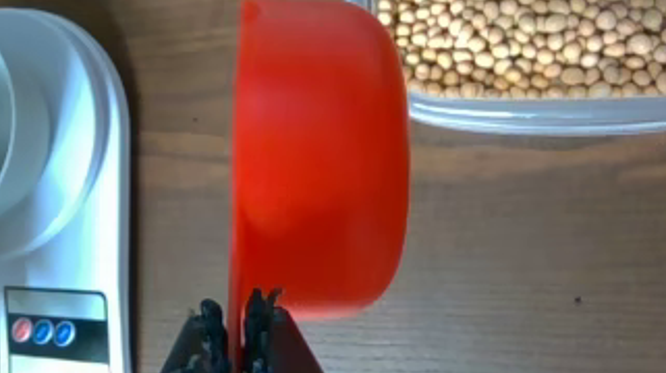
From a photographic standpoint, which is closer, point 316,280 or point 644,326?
point 316,280

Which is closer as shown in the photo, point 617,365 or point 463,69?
point 463,69

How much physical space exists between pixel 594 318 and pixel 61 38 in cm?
29.2

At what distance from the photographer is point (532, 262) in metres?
0.326

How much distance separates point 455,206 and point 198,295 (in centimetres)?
14.0

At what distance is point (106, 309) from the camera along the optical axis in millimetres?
349

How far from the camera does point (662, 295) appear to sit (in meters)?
0.315

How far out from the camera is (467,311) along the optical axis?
0.331 meters

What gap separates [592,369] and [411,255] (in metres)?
0.088

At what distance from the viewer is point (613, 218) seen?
1.048 ft

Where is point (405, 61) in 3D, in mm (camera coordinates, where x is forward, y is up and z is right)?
(283, 52, 29)

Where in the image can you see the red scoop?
(322, 158)

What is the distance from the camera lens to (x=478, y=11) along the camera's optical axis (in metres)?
0.280

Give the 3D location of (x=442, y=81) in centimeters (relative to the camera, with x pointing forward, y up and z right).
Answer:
(28.1, 4.3, 4.3)

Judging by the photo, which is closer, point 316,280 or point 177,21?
point 316,280

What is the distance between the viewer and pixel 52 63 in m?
0.341

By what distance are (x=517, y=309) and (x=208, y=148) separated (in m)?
0.170

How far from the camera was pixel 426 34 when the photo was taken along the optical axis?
28.5 cm
